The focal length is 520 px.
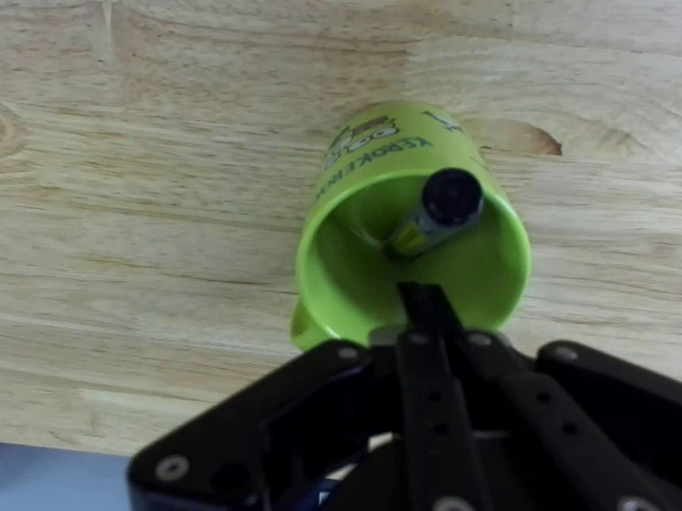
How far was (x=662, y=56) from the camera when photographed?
0.239 meters

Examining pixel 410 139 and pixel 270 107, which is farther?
pixel 270 107

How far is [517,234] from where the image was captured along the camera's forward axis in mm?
184

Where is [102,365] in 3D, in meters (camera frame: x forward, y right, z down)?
(0.354, -0.164, 0.075)

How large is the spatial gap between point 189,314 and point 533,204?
0.214 metres

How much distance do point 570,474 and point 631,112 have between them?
0.227m

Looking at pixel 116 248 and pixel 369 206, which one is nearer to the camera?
pixel 369 206

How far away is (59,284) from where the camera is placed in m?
0.321

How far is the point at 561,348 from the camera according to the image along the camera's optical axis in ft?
0.403

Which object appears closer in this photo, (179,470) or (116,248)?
(179,470)

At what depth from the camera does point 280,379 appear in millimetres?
110

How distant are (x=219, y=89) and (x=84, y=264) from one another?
142 mm

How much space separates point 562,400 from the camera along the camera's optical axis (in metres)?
0.097

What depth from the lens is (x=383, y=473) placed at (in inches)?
3.43

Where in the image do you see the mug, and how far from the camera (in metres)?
(404,160), 0.180 metres

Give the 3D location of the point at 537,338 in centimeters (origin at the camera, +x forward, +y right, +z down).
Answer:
(32.4, 12.1, 5.1)

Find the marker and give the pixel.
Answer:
(436, 213)

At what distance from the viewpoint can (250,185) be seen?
280 mm

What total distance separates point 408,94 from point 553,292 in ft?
0.474
